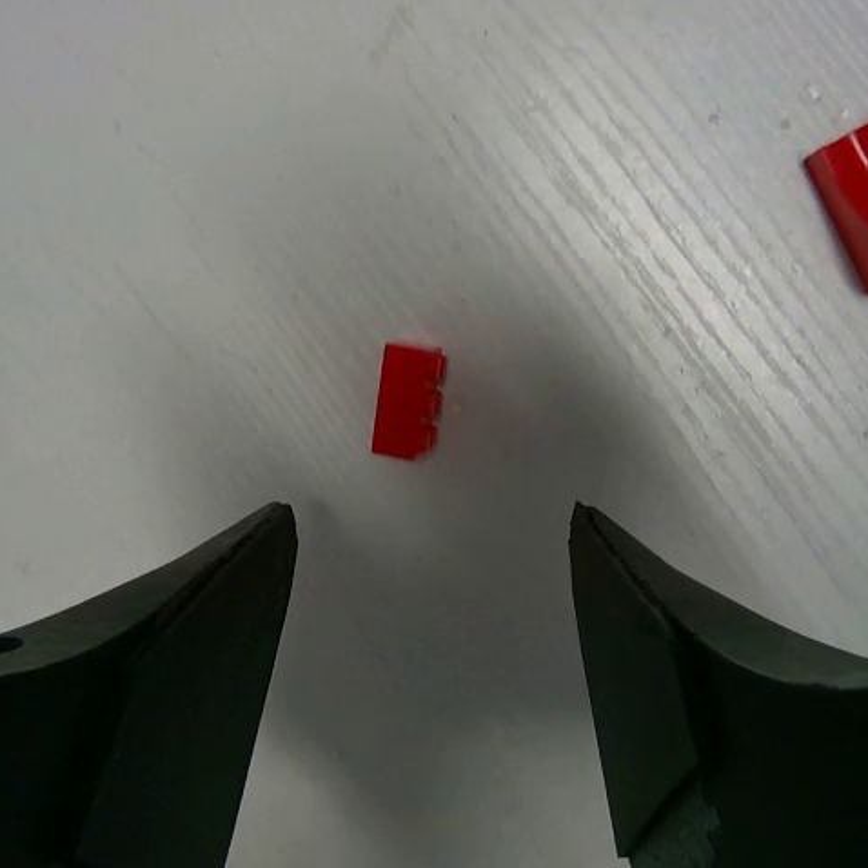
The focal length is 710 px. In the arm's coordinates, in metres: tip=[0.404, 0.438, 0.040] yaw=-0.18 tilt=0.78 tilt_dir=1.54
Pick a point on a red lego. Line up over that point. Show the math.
Red lego: at (402, 427)
Going straight down, the gripper lands at: (445, 504)
Gap right in the picture ≈ -0.007 m
Gap up in the picture ≈ 0.019 m
Picture right, in the arm's axes = (cos(yaw), sin(yaw)) = (cos(-0.18), sin(-0.18)) = (0.984, -0.179)
Picture up, in the arm's axes = (-sin(yaw), cos(yaw)) = (0.179, 0.984)
Move = gap right · picture right + gap up · picture up = -0.007 · (0.984, -0.179) + 0.019 · (0.179, 0.984) = (-0.003, 0.020) m
New position = tip + move = (0.404, 0.438) + (-0.003, 0.020) = (0.401, 0.458) m
Length of the move = √((-0.003)² + 0.020²) = 0.02022 m
Already lined up (within 0.02 m)? 0.02022 ≥ 0.02, so no
